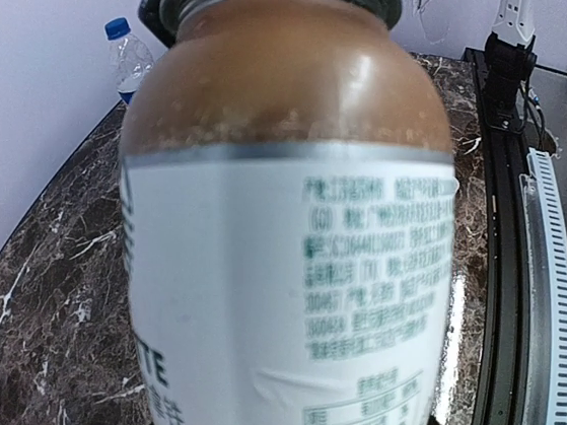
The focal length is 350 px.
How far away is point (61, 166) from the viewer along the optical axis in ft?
1.934

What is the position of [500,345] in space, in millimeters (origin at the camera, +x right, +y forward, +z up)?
(229, 301, -142)

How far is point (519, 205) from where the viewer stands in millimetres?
400

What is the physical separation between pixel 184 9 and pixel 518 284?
0.430m

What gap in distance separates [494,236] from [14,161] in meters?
0.762

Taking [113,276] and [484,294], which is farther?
[113,276]

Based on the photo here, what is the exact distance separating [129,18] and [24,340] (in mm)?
685

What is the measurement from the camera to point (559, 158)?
0.443m

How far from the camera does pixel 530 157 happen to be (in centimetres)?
45.0

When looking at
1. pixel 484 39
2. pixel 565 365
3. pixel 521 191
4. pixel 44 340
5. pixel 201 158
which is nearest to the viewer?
pixel 201 158

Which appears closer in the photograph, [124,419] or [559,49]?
[124,419]

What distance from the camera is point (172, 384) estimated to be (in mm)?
56

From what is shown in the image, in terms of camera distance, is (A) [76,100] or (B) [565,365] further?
(A) [76,100]

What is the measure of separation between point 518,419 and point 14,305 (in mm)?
644

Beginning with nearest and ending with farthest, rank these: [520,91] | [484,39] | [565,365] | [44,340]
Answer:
1. [565,365]
2. [44,340]
3. [520,91]
4. [484,39]

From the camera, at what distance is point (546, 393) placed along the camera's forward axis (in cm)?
25.7

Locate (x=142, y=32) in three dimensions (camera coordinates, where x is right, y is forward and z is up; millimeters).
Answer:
(-340, 713, 429)

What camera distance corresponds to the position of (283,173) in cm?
4.8

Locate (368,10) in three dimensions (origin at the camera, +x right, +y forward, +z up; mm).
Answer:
(18, 63, 42)

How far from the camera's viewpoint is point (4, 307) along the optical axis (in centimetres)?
38.8

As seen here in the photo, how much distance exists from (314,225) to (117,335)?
0.395 meters

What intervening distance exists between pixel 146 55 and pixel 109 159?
0.224 metres

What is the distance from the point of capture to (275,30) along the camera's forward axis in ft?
0.173
